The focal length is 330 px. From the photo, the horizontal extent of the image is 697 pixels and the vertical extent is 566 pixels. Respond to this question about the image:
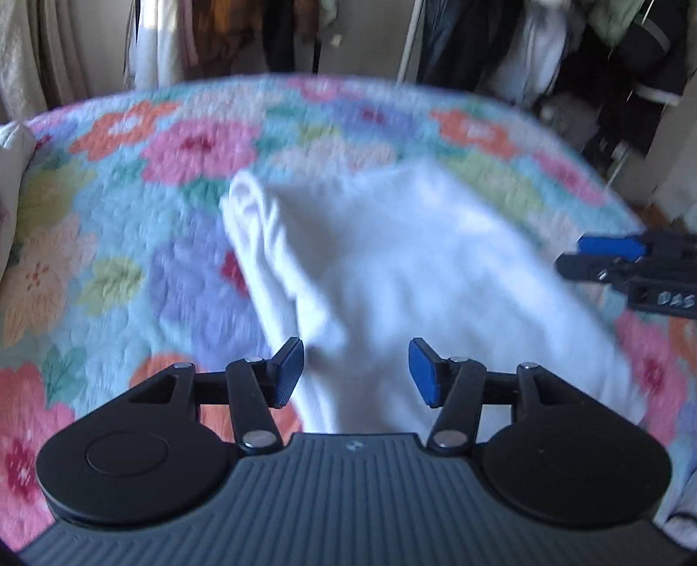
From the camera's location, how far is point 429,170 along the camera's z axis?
317 millimetres

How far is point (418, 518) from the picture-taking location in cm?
4.1

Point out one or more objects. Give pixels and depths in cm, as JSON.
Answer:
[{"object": "flowered quilt", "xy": [152, 217], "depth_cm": 25.2}, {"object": "white garment", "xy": [392, 269], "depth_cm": 22.7}]

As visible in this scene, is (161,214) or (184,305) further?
(161,214)

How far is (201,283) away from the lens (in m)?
0.220

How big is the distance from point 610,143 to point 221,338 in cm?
190.6

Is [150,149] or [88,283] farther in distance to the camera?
[150,149]

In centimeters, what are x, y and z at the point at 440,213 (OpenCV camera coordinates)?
(7.9, -5.1, 28.3)

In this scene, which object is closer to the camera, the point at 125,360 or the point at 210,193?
the point at 125,360

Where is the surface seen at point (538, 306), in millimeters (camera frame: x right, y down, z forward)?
(141, 28, 217)

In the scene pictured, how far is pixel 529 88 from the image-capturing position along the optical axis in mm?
878

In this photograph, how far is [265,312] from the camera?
173 mm

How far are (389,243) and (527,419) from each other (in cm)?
19.3

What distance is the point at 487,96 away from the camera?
1.002 meters

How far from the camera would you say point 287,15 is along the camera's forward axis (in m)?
0.615

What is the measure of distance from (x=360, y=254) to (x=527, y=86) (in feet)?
3.491

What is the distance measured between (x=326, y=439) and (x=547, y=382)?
66mm

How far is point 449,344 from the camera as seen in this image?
188 millimetres
